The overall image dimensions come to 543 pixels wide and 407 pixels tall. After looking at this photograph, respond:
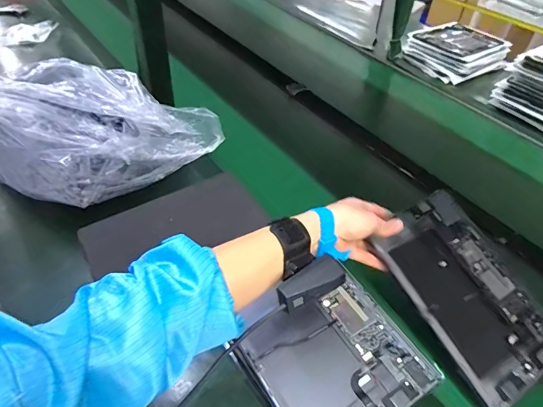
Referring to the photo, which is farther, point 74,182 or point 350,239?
point 74,182

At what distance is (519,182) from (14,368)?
115.9 centimetres

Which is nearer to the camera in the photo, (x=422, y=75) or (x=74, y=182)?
(x=74, y=182)

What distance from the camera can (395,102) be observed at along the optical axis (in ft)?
3.960

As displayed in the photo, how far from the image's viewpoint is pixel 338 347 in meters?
0.440

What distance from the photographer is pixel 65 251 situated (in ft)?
2.089

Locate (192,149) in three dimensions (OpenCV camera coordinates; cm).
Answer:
(-12.8, -8.8, 64.0)

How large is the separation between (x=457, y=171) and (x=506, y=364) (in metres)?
0.800

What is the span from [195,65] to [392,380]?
0.679 m

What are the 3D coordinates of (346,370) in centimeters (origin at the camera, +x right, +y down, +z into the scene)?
(8.3, 18.4, 42.4)

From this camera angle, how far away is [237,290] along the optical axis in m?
0.386

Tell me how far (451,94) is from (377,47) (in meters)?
0.245

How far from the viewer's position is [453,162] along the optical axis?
1.154 meters

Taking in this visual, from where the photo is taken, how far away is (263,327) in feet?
1.495

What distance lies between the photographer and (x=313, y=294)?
39.1 cm

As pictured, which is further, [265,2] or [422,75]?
[265,2]

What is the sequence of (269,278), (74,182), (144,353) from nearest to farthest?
1. (144,353)
2. (269,278)
3. (74,182)

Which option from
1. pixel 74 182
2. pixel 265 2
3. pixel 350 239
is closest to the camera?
pixel 350 239

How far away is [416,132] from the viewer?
1.204 meters

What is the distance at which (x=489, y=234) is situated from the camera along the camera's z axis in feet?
2.110

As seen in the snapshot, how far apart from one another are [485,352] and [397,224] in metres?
0.186

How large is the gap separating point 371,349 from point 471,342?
135 mm

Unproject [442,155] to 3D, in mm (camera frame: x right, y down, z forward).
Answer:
(523, -148, 1173)
